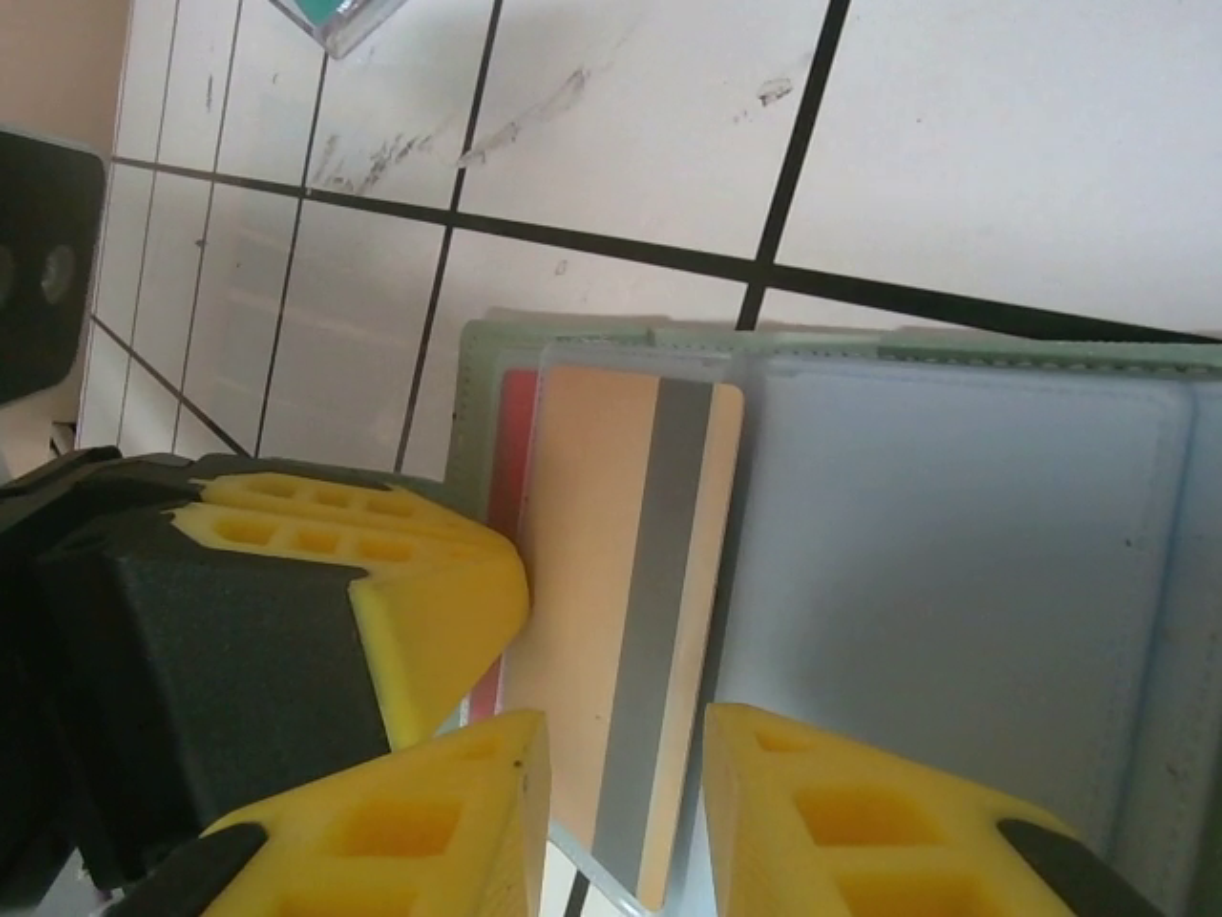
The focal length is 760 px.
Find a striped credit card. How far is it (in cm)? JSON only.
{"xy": [592, 554], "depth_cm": 13.8}
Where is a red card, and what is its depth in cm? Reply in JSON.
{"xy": [512, 440], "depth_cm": 16.0}
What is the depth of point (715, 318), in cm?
13.3
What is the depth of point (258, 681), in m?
0.121
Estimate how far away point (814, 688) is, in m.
0.108
